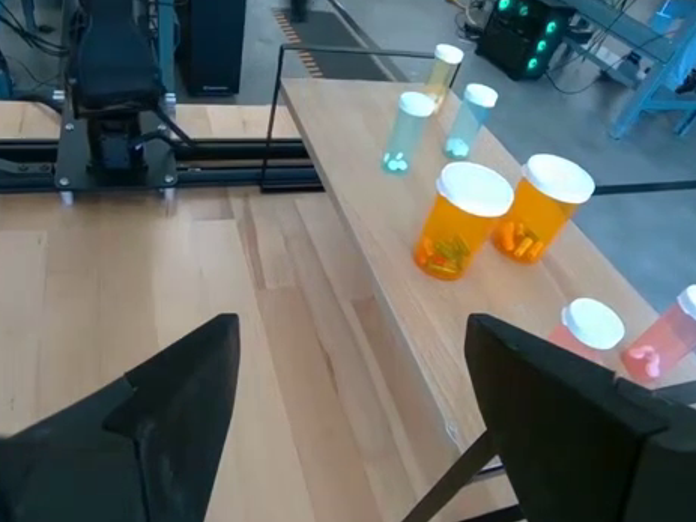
(1) Tell me how far into the scene point (415, 12) sits, measured from the camera.
Solution: 3.89 meters
(2) Tell me how far into the scene the shelf at (435, 328) sits, measured from the camera.
Solution: 0.30 meters
(3) Tell me how far into the scene point (669, 127) sits, measured from the camera.
Solution: 3.47 meters
(4) Tell me how far into the scene point (409, 397) sits, measured from the camera.
Solution: 0.43 meters
(5) Tell me how far into the scene point (369, 205) sits, measured from the camera.
Solution: 0.37 meters
(6) Tell me how far into the scene point (684, 223) sits, measured from the camera.
Solution: 2.52 meters
(7) the depth at point (651, 107)?
Solution: 3.23 meters
